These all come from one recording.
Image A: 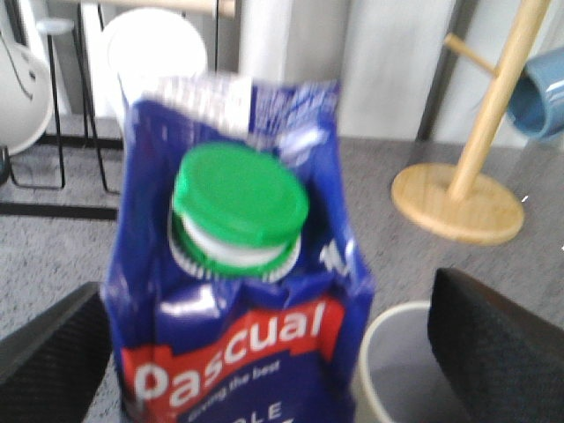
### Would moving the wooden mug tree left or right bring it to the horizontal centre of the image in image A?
left

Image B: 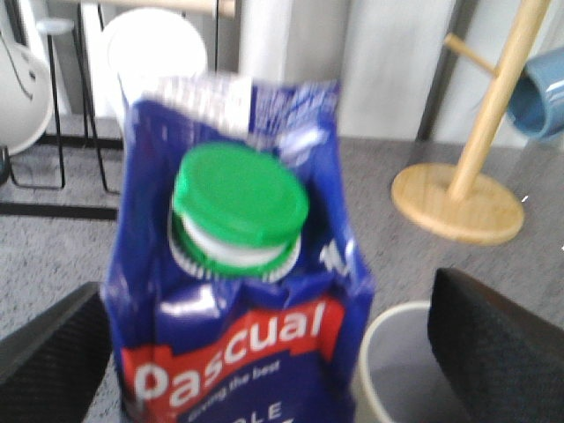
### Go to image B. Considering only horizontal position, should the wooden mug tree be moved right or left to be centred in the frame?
left

